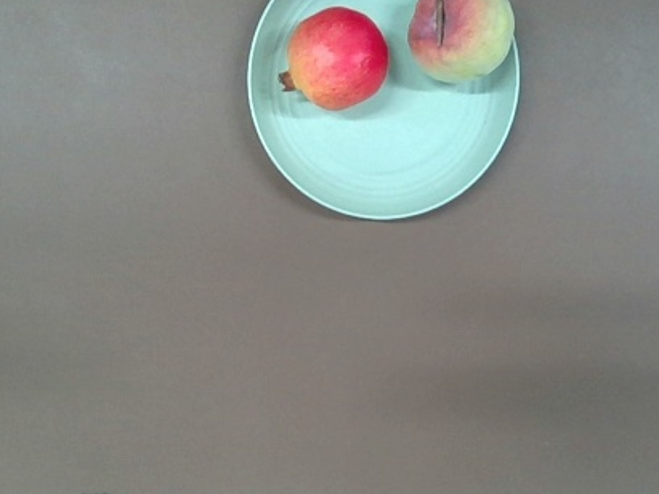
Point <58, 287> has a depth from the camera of 23 inches.
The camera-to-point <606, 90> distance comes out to 21 inches.
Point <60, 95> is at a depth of 22 inches.
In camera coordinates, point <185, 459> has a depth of 23 inches.
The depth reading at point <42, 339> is 23 inches.
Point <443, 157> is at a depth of 22 inches.
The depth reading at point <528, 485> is 23 inches.
